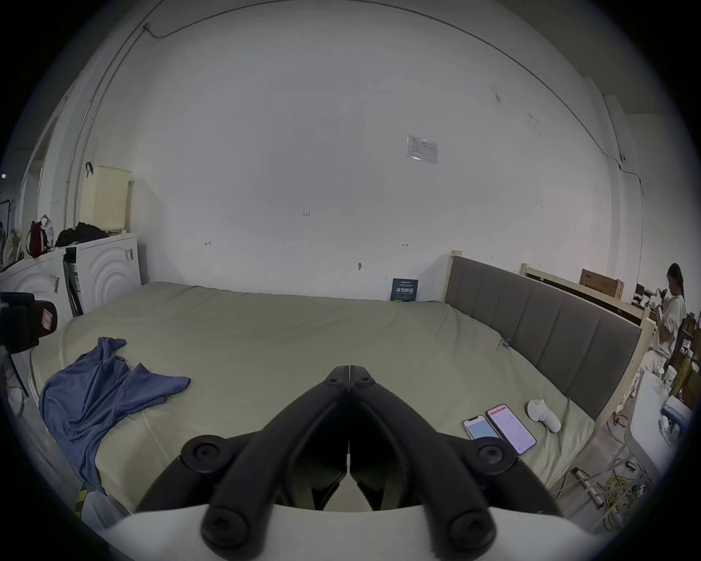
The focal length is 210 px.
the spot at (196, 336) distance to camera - 58.8 cm
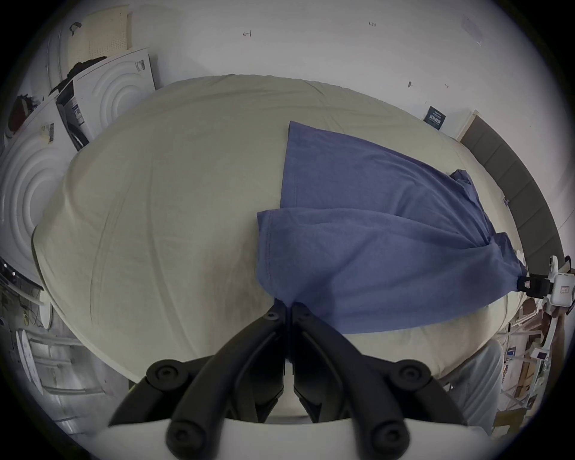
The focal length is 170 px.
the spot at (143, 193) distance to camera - 19.2 cm
